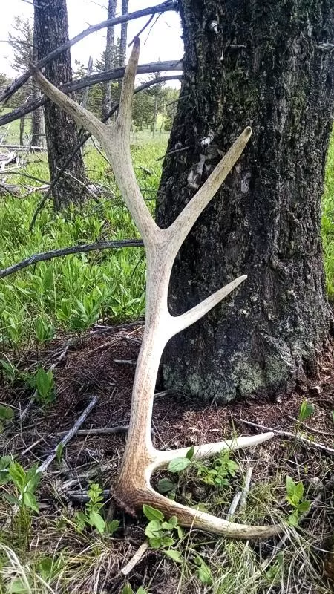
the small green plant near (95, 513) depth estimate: 1.2 metres.
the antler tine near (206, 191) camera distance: 1.3 metres.
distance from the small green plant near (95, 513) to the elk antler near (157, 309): 0.4 metres.
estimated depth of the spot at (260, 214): 1.3 metres.
